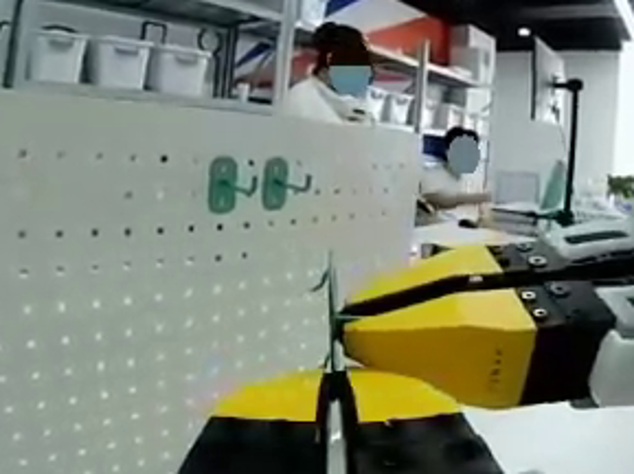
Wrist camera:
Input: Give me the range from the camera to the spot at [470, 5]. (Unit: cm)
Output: 452.8
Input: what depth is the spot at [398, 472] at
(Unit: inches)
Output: 2.7
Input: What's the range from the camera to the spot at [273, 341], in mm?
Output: 427
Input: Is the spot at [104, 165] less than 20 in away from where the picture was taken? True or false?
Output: True
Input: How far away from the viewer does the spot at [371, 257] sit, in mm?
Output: 502
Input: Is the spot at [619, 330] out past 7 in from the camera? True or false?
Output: False
